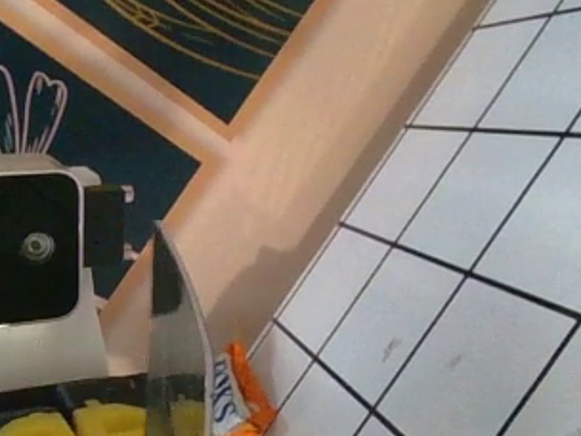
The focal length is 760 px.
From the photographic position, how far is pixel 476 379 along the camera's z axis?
407mm

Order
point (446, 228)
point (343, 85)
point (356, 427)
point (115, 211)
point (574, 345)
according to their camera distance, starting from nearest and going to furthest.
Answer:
point (115, 211), point (574, 345), point (356, 427), point (446, 228), point (343, 85)

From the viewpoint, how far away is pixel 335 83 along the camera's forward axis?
2.401 ft

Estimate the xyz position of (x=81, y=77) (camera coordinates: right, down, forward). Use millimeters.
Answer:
(-187, -126, 662)

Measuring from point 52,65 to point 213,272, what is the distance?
241mm

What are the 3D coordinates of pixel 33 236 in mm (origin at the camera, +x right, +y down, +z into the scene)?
(-67, 5, 189)

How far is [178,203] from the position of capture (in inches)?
27.68

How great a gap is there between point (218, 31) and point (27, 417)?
0.568 m

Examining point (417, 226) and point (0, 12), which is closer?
point (417, 226)

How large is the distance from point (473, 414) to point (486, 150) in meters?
0.207

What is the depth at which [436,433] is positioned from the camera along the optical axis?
405 mm

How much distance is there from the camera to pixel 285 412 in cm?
54.3

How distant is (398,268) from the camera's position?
53.8 centimetres

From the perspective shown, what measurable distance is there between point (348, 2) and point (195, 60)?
0.155 meters

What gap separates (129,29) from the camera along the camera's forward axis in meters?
0.670

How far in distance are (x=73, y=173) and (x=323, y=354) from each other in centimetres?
37.5

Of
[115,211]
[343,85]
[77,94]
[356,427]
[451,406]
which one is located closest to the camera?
[115,211]

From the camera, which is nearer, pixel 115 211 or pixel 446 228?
pixel 115 211

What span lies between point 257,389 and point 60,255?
39.7 cm

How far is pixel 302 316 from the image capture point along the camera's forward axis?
1.999 ft

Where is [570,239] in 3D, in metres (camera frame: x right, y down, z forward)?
(0.144, 0.012, 0.416)

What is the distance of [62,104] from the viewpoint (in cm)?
65.9

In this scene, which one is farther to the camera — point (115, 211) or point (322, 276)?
point (322, 276)
